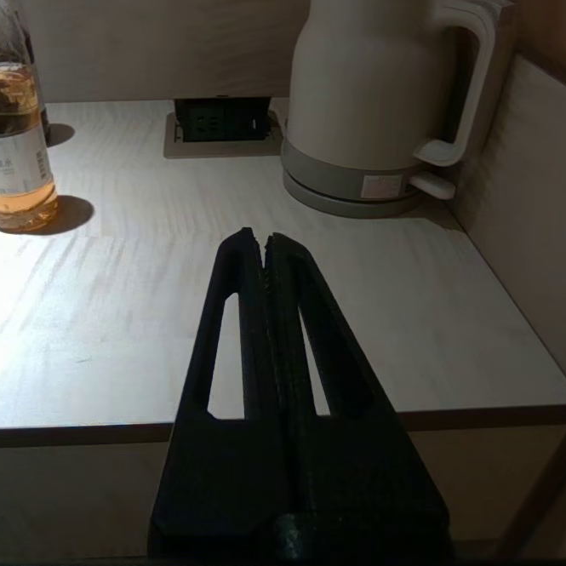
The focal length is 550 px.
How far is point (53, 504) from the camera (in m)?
0.358
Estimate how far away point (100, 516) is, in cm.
36.9
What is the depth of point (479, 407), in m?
0.333
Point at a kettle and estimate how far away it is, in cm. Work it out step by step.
Pixel: (374, 54)
Edge pixels: (291, 77), (491, 114)
Apparent size = sqrt((491 - 291)^2 + (114 - 77)^2) = 203 px
Actual size: about 16.7 cm
Depth = focal length * actual size / apparent size = 550 * 16.7 / 203 = 45.2 cm
